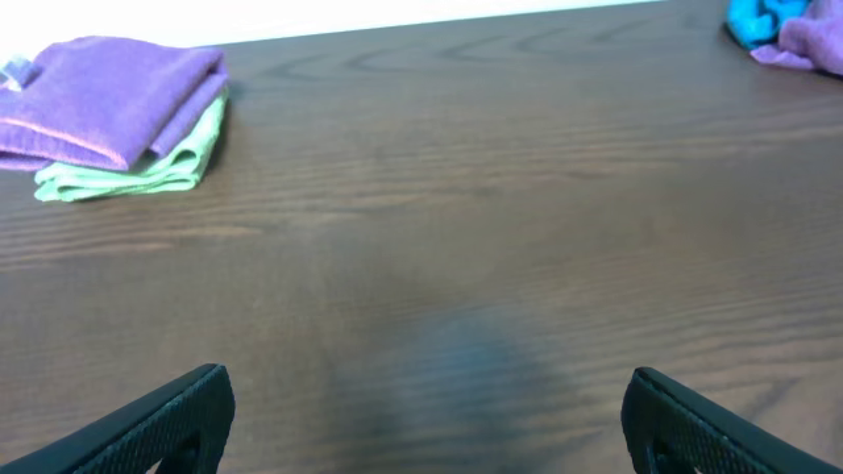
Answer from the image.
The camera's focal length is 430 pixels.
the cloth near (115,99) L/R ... left
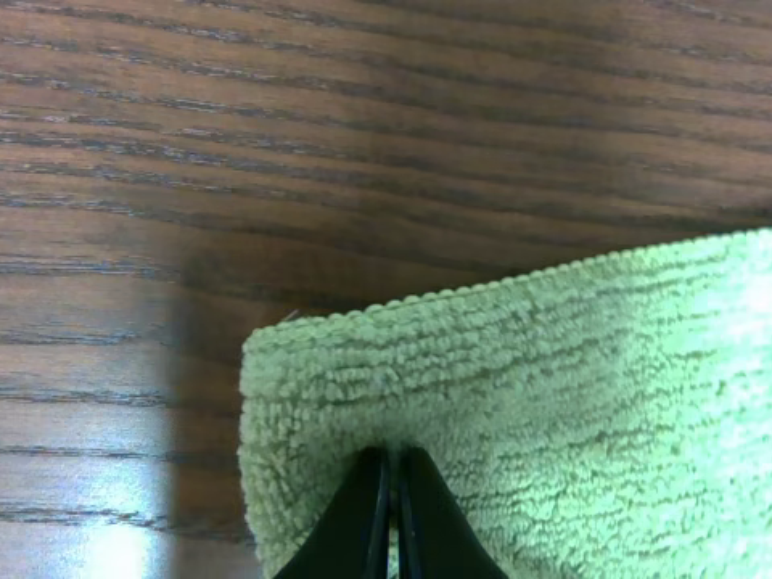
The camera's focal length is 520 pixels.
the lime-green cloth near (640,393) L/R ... right
